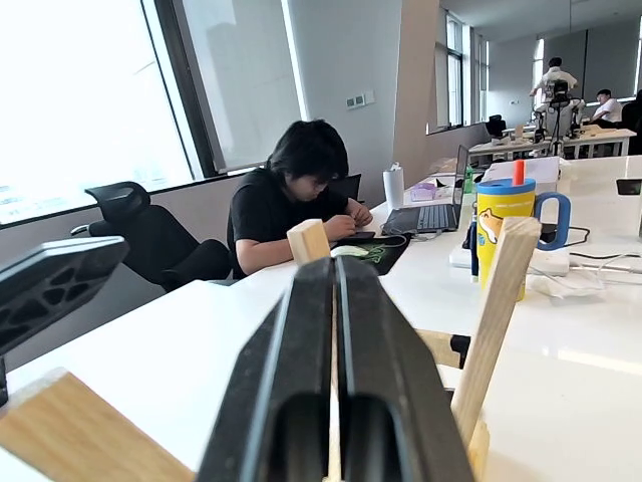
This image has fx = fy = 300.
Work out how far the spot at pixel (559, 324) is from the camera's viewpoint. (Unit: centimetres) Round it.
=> Around 42cm.
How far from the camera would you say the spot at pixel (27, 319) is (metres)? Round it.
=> Approximately 0.13m.
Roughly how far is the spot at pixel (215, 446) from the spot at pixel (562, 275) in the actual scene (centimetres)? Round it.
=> My estimate is 63cm.
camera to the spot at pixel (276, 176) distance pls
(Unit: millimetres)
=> Close to 954mm.
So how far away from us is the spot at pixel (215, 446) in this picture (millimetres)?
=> It's roughly 51mm from the lens.
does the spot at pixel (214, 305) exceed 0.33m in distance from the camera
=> yes
